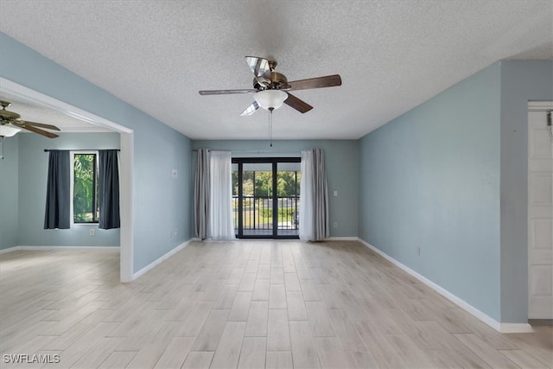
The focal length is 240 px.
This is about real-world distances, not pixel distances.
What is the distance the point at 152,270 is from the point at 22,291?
147cm

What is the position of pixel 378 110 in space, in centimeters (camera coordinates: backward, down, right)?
(-362, -113, 154)

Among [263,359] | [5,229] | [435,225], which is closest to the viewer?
[263,359]

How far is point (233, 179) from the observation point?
6.18m

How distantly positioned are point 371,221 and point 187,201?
4246 millimetres

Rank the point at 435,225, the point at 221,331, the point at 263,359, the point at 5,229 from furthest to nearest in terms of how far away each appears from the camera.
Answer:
the point at 5,229, the point at 435,225, the point at 221,331, the point at 263,359

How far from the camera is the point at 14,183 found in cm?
501

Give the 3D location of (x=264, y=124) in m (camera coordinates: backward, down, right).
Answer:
(-4.46, -1.12, -0.22)

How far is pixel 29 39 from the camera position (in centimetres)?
188

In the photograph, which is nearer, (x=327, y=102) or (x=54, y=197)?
(x=327, y=102)

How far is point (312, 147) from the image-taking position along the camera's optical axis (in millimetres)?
5941

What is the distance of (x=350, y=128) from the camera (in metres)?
4.77

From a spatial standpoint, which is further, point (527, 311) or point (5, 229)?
point (5, 229)

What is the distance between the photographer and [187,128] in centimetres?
475

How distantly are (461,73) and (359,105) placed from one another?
121 centimetres

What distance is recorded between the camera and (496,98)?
2256mm

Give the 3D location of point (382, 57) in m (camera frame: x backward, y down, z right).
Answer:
(-2.12, -1.13, 0.94)

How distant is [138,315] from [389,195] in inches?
163

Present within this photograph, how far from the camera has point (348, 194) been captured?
5.96 m

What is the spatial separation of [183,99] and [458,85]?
3.30 metres

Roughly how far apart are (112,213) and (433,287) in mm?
5796

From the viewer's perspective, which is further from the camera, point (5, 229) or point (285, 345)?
point (5, 229)

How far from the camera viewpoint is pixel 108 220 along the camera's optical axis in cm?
493
